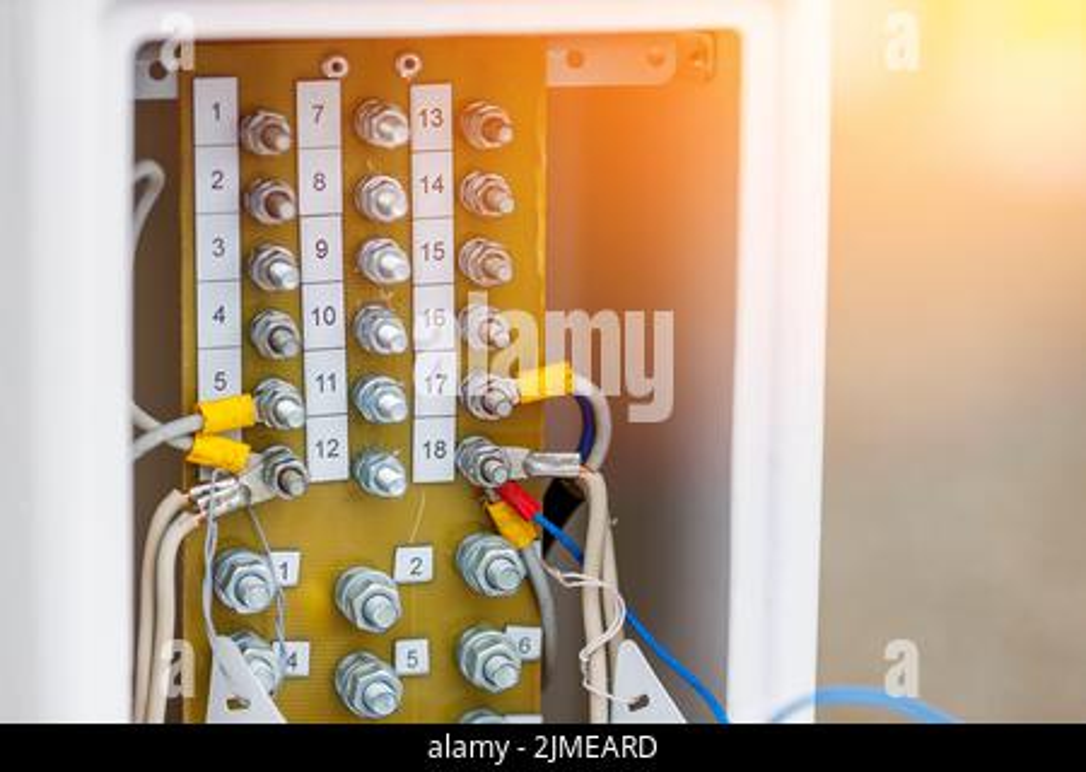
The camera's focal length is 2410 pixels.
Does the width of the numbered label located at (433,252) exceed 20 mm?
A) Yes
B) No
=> B) No
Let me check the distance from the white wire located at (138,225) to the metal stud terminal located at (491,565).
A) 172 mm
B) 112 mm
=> B) 112 mm
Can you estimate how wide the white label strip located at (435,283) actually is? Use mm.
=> 9 mm
